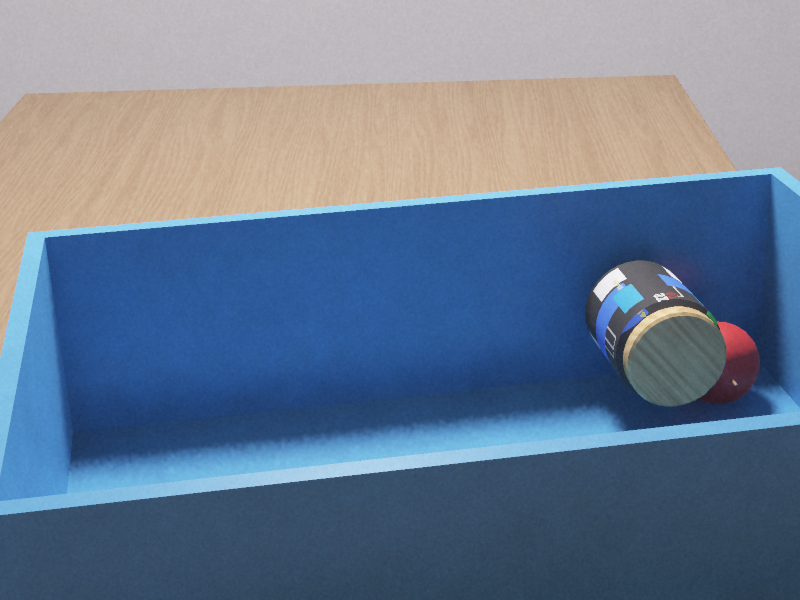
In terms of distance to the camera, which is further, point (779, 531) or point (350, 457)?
point (350, 457)

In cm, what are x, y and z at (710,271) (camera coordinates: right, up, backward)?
(25.6, 2.3, -115.2)

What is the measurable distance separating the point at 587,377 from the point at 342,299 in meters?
0.22

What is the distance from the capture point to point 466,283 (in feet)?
3.67

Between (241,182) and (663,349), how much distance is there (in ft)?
2.52

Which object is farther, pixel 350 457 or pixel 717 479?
pixel 350 457

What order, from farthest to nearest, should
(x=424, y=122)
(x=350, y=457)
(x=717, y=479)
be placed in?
(x=424, y=122) > (x=350, y=457) > (x=717, y=479)

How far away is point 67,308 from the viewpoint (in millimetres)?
1073

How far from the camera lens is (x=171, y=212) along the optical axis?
5.172 feet

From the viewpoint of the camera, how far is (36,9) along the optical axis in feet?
11.20

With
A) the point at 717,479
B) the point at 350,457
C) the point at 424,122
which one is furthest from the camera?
the point at 424,122

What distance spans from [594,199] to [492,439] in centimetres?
20.7

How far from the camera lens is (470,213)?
1.10 metres

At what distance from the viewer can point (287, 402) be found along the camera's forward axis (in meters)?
1.14

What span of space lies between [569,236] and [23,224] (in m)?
0.71

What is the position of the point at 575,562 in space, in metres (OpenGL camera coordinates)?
(0.097, -0.144, -0.769)

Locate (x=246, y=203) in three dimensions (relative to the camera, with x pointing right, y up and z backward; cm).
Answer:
(-17.5, 11.0, -159.5)

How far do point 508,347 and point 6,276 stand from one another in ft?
1.85

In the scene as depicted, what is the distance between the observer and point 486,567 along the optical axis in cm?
76.1

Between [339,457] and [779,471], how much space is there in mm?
394

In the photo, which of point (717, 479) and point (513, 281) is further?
point (513, 281)

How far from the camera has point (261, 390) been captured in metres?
1.13

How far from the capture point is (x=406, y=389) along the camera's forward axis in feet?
3.77
